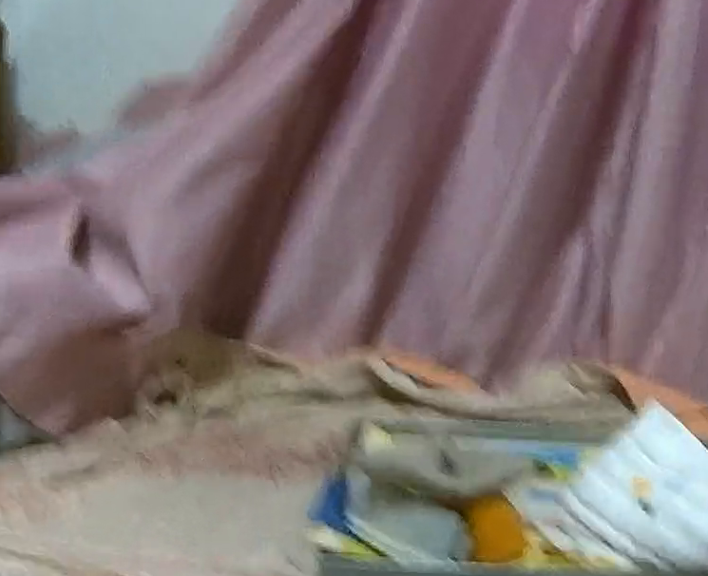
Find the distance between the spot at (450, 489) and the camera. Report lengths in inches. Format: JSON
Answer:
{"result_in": 15.9}
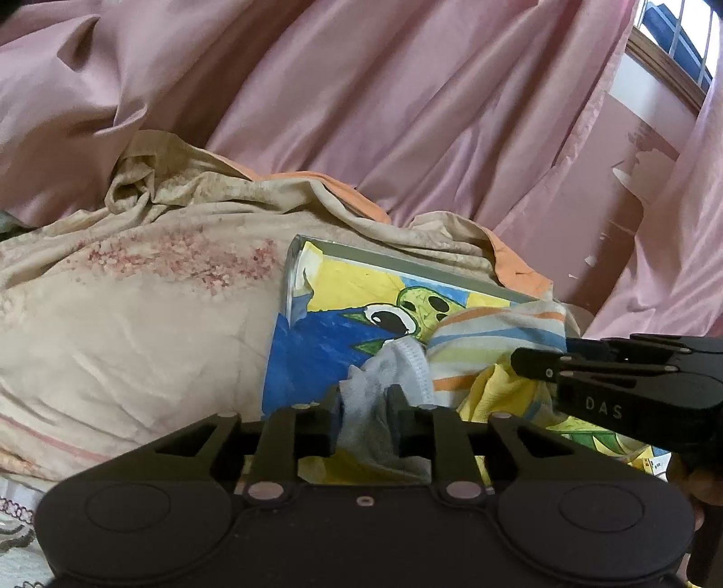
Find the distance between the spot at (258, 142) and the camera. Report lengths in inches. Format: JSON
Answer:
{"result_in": 13.6}
